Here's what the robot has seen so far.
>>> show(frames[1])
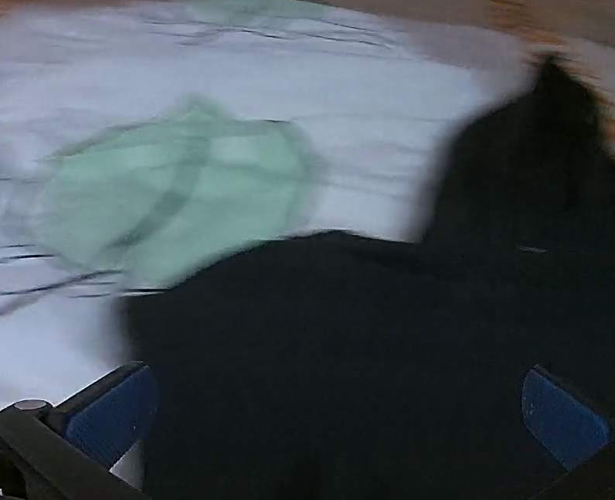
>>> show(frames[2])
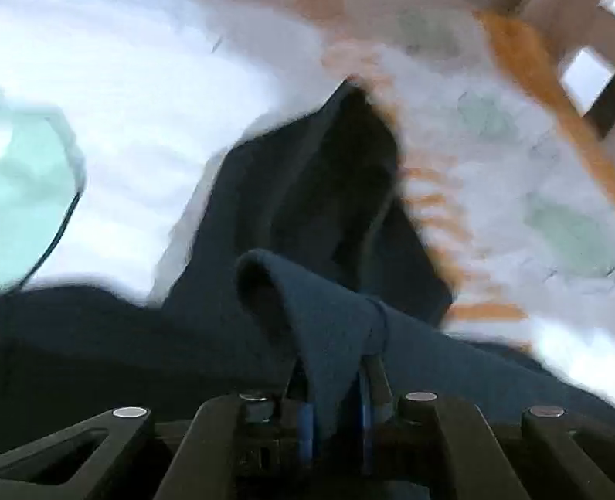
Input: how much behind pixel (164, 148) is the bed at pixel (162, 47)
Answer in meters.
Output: 0.092 m
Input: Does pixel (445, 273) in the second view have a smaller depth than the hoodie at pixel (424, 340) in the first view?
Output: nope
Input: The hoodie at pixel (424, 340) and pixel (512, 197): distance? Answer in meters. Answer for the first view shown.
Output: 0.146 m
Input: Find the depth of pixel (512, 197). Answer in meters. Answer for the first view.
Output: 0.371 m
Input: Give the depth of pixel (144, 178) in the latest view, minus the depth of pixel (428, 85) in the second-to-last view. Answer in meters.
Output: -0.160 m
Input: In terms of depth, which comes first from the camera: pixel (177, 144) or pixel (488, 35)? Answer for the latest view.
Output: pixel (177, 144)
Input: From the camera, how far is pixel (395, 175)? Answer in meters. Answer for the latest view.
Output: 0.448 m
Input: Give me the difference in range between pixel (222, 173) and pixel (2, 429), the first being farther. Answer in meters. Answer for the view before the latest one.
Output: 0.340 m
